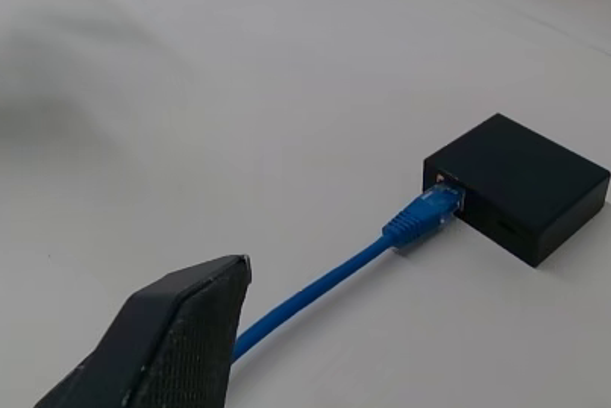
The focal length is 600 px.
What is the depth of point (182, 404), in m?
0.072
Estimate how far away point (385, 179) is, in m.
0.244
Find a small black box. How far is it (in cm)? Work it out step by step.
Pixel: (531, 188)
Opposite edges: (455, 141), (580, 226)
Span in the image = √((580 - 455)² + (226 - 141)²) = 151 px
Physical span ≈ 5.7 cm
Distance from the camera = focal length · physical span / span in the image = 600 · 5.7 / 151 = 22.6 cm
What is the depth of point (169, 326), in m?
0.071
